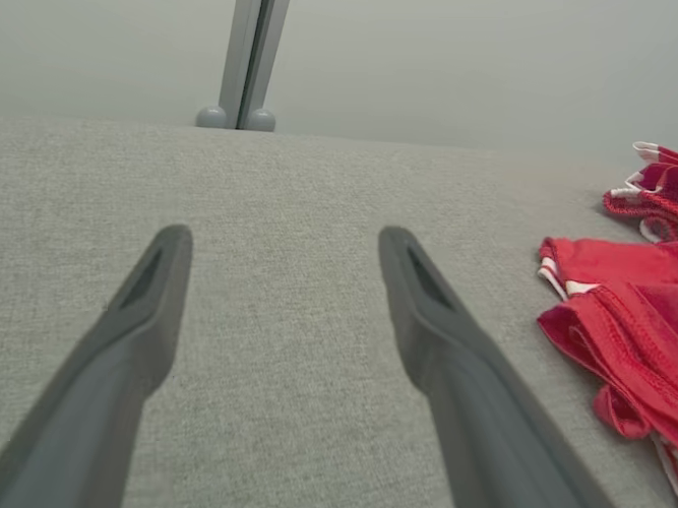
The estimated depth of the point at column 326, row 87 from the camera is 27 inches.
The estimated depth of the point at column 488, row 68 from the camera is 29 inches.
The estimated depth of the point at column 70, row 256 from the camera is 9 inches.
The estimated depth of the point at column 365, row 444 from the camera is 8 inches.
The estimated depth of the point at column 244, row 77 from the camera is 25 inches.
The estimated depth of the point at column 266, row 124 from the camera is 27 inches.
